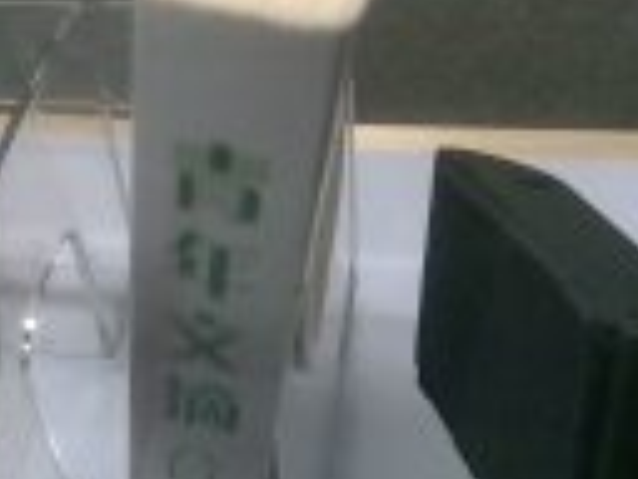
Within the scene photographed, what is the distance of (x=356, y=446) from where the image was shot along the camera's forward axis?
35.2 centimetres

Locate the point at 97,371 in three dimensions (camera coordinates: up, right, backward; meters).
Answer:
(-0.046, -0.077, -0.371)

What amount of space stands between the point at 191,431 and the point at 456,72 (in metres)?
1.39

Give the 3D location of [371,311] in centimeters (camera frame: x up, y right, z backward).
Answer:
(-2.5, 1.6, -38.8)

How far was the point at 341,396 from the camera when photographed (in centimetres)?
35.7

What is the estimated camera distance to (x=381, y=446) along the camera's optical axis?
0.35 metres

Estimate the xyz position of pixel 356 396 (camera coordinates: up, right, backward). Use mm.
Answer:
(-51, 11, -366)

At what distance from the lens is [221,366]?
4.47 inches

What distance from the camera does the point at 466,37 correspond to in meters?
1.52

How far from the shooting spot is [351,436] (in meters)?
0.35

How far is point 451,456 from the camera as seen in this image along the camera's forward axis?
0.35 meters

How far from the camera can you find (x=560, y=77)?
4.804 ft

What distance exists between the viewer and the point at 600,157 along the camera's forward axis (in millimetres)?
458
